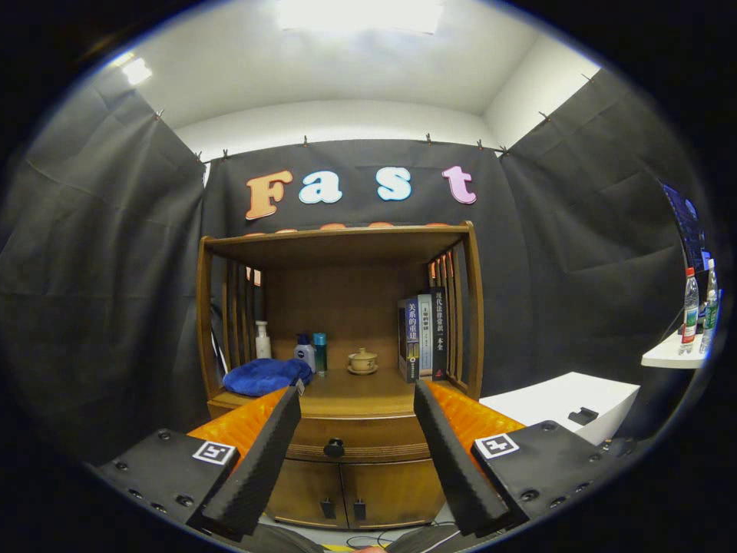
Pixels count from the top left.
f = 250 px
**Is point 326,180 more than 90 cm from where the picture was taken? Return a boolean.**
True

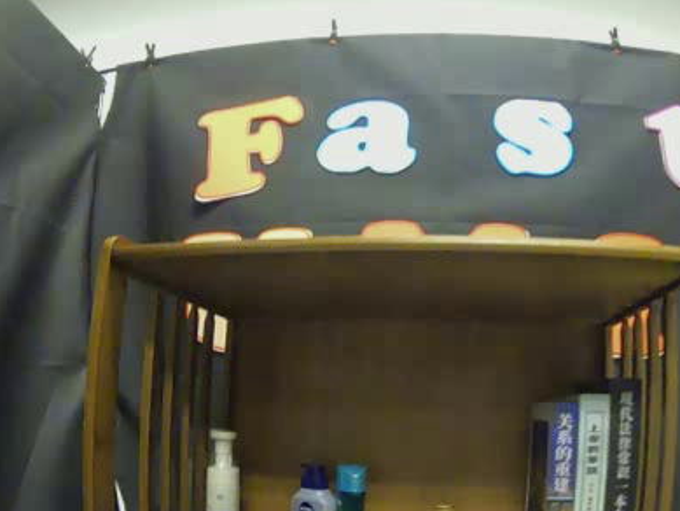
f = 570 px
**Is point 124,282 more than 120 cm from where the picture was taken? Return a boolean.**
False

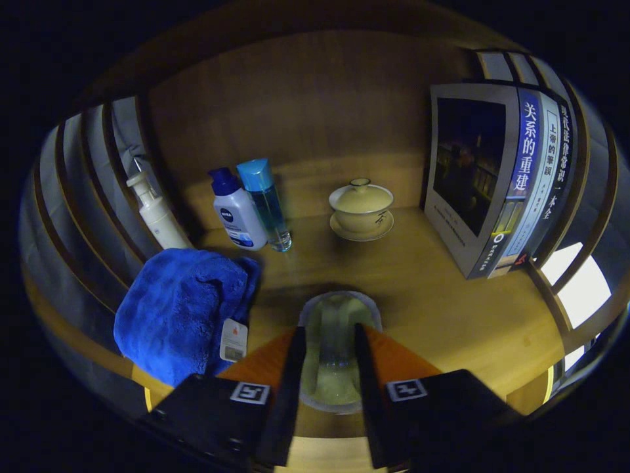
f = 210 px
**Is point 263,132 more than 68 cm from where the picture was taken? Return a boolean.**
False

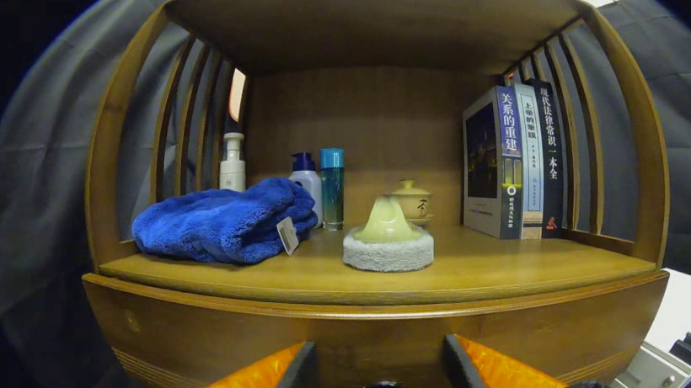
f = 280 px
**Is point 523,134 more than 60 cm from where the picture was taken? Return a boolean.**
False

